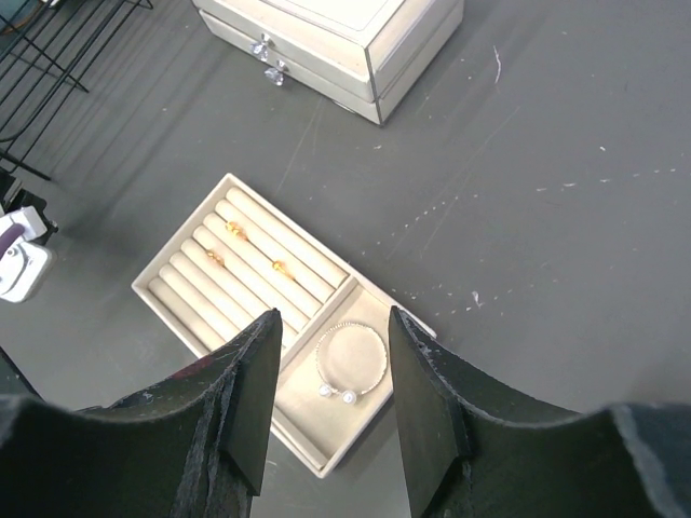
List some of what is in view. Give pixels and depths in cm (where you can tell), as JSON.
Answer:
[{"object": "silver bracelet", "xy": [383, 362]}, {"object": "tray", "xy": [185, 292], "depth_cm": 37.1}, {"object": "drawer box", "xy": [336, 44], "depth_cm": 32.4}]

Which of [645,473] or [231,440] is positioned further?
[231,440]

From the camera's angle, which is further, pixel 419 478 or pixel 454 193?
pixel 454 193

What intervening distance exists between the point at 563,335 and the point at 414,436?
26.2 centimetres

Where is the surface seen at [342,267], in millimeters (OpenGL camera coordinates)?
(-2, -4, -343)

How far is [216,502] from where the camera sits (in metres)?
0.072

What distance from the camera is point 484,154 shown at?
1.199 ft

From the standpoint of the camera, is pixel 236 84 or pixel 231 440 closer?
pixel 231 440

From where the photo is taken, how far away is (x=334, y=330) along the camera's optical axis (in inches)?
13.59

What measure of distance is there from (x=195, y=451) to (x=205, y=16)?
47.7cm

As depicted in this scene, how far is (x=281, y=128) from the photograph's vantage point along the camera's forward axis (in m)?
0.413

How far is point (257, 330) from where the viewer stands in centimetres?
12.0

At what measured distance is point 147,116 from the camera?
17.72 inches

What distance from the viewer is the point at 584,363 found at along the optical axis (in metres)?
0.308

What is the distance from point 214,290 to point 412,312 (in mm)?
171

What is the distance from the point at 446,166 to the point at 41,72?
0.485 m

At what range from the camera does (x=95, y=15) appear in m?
0.501

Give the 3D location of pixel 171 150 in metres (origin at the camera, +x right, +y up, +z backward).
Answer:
(-0.179, 0.115, -0.432)
